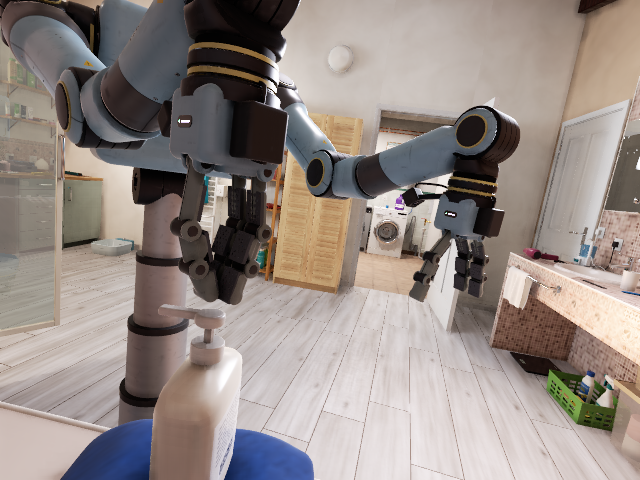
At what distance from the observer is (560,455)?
66.25 inches

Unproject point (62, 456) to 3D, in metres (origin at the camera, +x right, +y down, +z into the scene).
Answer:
(-0.271, 0.228, 0.365)

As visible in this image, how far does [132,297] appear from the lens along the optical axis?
2845 millimetres

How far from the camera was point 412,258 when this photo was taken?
6.423 metres

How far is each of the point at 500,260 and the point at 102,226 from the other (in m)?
4.764

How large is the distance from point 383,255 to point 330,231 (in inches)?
116.64

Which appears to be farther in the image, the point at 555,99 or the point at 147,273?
the point at 555,99

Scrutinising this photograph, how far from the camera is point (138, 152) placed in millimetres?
683

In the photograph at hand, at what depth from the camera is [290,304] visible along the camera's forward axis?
319.2cm

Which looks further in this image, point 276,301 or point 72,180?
point 72,180

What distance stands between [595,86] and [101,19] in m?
3.800

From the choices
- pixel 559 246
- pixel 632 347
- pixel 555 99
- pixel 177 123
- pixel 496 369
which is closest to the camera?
pixel 177 123

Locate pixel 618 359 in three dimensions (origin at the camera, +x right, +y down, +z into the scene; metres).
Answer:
(1.961, 0.785, 2.275)

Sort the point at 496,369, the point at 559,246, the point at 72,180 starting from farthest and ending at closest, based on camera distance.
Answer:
the point at 72,180
the point at 559,246
the point at 496,369

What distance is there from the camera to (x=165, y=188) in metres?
0.775

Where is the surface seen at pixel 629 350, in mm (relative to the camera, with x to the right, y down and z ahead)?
(1316, 470, 1473)

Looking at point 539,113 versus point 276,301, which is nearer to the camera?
point 276,301

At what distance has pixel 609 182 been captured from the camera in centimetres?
264.4

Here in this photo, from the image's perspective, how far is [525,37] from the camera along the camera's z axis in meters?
3.426

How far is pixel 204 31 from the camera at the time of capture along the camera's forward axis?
221 mm

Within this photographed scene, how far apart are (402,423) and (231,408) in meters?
1.734

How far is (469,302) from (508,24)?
2.870 meters

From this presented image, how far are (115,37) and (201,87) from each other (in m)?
0.563
